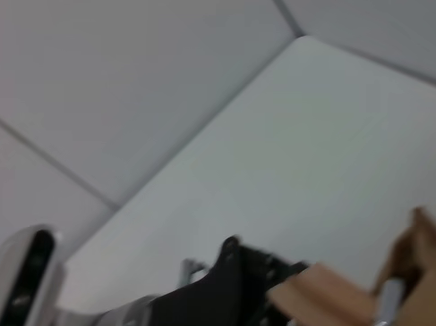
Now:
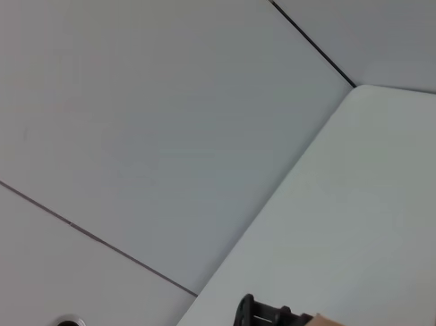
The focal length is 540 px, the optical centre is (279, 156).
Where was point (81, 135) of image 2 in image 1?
[29, 31]
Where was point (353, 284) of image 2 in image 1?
[283, 219]
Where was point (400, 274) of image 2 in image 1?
[328, 217]
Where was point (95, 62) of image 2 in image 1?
out of view
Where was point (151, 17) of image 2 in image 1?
out of view
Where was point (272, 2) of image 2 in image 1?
out of view
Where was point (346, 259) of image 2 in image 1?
[280, 196]
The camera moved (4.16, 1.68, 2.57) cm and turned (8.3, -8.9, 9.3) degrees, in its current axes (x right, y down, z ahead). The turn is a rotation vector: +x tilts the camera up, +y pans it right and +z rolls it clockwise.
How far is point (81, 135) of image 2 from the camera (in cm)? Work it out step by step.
Match in image 1: (29, 31)
Lens distortion: small
Corrected for the turn = (29, 31) rotated by (-8.3, 8.9, -9.3) degrees = (119, 148)
Parallax in x = 119 - 81 = 38 px
Pixels from centre = 119 - 279 = -160 px
Depth = (focal length × move right - pixels from centre × move ahead) / parallax = (540 × 4.16 - (-160) × 2.57) / 38 = (2246.4 - (-411.2)) / 38 = 2657.6 / 38 = 69.9 cm
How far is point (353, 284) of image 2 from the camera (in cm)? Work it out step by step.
Match in image 1: (283, 219)
Lens distortion: small
Corrected for the turn = (283, 219) rotated by (-8.3, 8.9, -9.3) degrees = (386, 293)
Parallax in x = 386 - 353 = 33 px
Pixels from centre = 386 - 279 = 107 px
Depth = (focal length × move right - pixels from centre × move ahead) / parallax = (540 × 4.16 - 107 × 2.57) / 33 = (2246.4 - 274.99) / 33 = 1971.41 / 33 = 59.7 cm
